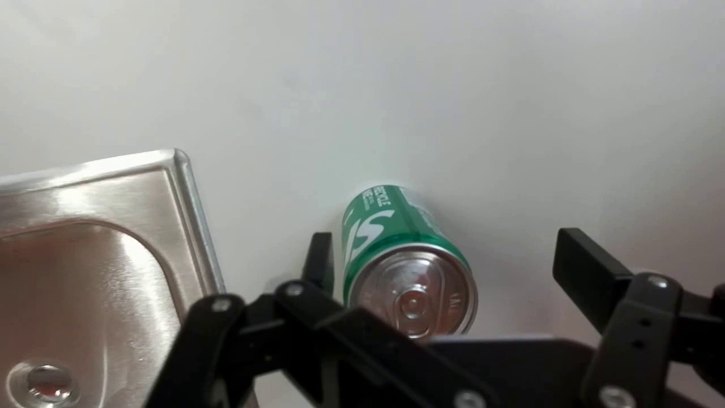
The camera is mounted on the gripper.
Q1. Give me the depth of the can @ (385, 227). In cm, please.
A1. 19.4 cm.

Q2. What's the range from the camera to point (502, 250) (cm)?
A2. 28.8 cm.

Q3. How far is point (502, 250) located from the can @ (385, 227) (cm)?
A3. 12.8 cm.

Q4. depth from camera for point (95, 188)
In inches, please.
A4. 10.0 in.

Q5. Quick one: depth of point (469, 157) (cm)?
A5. 26.8 cm.

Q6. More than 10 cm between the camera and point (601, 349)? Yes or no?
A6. No.

